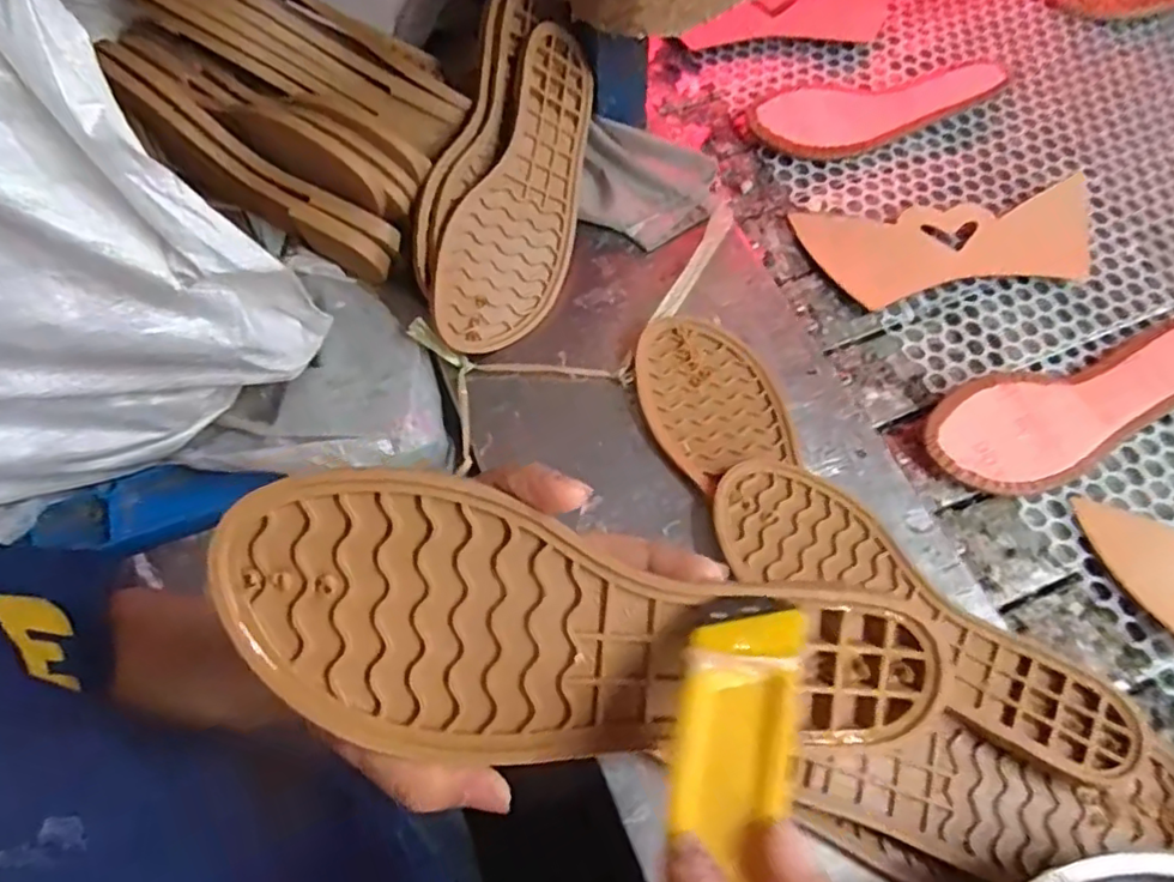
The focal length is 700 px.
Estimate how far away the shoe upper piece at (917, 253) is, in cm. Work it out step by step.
Edges: (809, 255), (1090, 217)
Physical span ≈ 21.4 cm
Apparent span = √((1090 − 809)² + (255 − 217)²) = 284 px
Depth = focal length × physical span / apparent span = 700 × 21.4 / 284 = 52.7 cm
